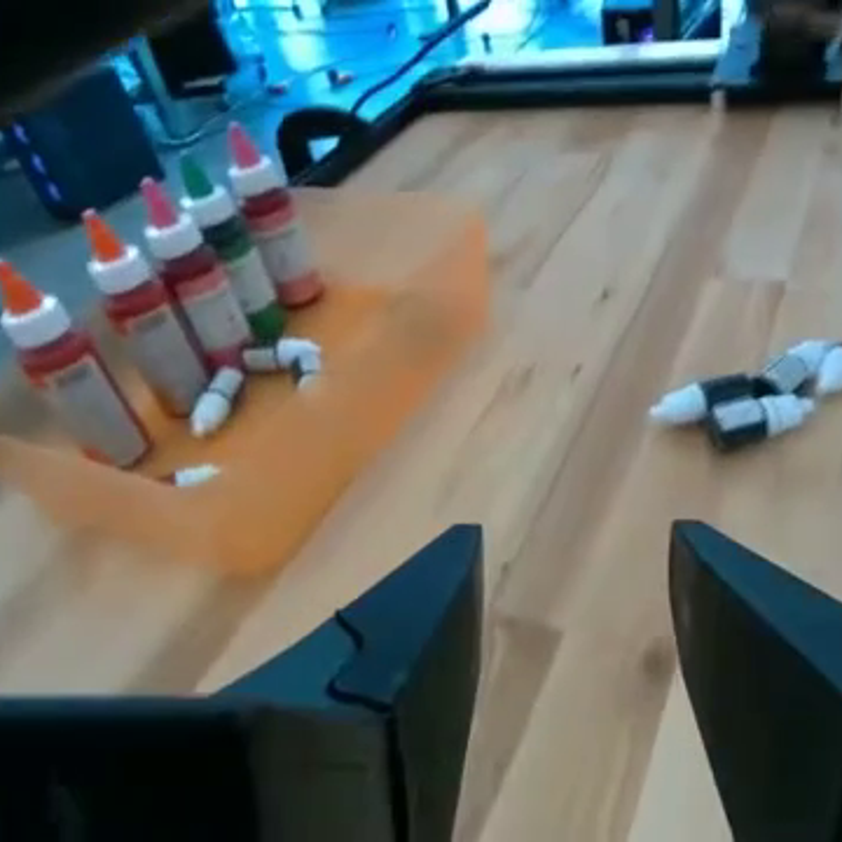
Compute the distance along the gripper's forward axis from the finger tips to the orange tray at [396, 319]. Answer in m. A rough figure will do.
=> 0.28 meters.
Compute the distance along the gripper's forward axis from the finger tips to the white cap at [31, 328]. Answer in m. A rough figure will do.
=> 0.25 meters.
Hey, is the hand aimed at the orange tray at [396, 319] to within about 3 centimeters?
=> Nope.
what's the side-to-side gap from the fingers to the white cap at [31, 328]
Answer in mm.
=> Left by 239 millimeters.
